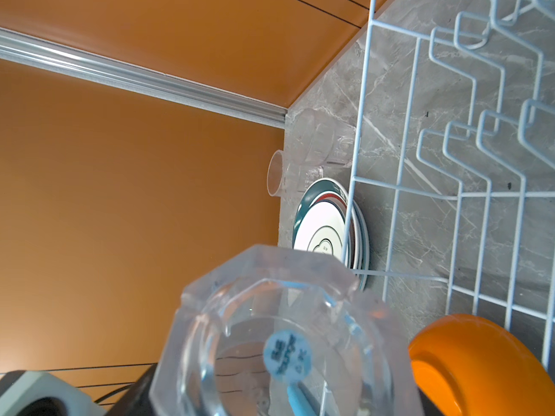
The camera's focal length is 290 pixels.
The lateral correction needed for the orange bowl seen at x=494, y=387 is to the right.
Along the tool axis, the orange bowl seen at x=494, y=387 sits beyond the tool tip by 0.057 m.
